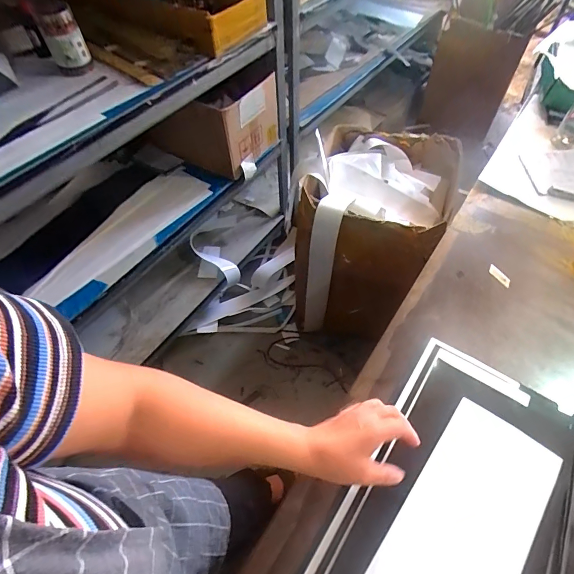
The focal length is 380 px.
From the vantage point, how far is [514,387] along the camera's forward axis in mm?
511

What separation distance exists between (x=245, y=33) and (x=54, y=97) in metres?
0.537

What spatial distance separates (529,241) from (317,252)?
70.0 centimetres

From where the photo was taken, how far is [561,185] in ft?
2.529

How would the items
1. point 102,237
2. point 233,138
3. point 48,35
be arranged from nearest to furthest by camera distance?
1. point 48,35
2. point 233,138
3. point 102,237

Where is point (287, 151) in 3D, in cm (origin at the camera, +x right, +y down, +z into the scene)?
(1.3, -58.6, 171.5)

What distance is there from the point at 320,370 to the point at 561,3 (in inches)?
75.76

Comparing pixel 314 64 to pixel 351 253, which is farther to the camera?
pixel 314 64

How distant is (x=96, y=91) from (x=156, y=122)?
6.07 inches

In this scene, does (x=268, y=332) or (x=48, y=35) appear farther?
(x=268, y=332)

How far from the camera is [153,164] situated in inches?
47.49

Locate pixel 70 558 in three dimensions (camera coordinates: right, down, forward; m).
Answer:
(-0.109, 0.139, 0.193)

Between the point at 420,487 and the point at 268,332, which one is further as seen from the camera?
the point at 268,332

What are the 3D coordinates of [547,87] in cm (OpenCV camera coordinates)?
(66.0, -49.8, 93.0)

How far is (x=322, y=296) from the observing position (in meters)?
1.403

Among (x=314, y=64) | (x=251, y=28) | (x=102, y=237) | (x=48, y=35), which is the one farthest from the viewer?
(x=314, y=64)

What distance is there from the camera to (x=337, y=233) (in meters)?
1.198

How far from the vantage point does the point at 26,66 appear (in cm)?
113.8

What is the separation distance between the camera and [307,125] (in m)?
1.655

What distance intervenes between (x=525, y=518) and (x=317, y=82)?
1.908 meters

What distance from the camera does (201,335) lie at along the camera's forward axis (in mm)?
1607

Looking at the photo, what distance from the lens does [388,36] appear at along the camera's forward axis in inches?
75.53

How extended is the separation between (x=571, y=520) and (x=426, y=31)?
2.654 meters
